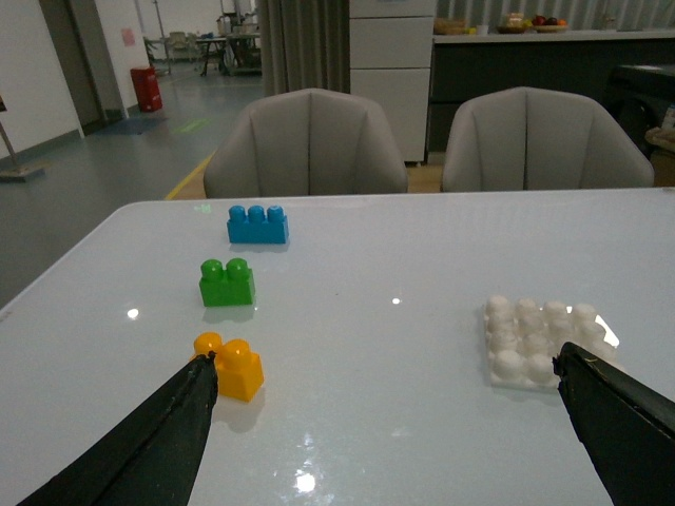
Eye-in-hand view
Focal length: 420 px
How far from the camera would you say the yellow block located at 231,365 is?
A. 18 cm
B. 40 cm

B. 40 cm

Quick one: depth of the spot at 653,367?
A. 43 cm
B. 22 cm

A. 43 cm

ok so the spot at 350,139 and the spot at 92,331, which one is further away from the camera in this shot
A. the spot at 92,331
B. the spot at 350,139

B. the spot at 350,139

